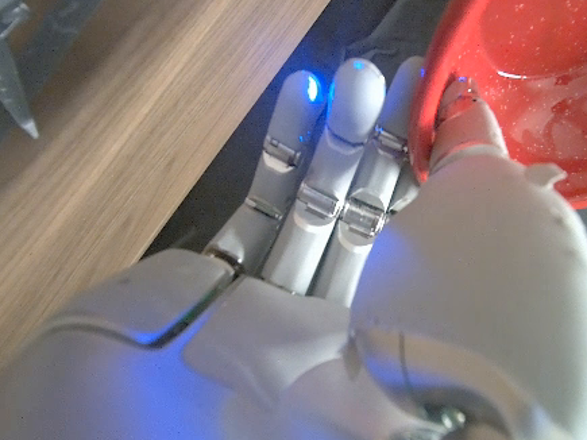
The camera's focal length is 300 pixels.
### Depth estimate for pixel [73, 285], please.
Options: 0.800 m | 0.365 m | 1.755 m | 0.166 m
0.365 m

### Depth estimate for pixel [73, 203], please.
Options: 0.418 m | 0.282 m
0.282 m

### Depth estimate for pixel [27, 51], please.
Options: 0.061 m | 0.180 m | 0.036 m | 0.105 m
0.180 m

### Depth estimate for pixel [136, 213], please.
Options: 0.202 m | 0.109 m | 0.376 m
0.376 m

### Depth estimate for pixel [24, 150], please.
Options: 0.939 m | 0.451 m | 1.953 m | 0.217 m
0.217 m

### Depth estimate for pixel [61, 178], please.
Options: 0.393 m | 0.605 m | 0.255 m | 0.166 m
0.255 m

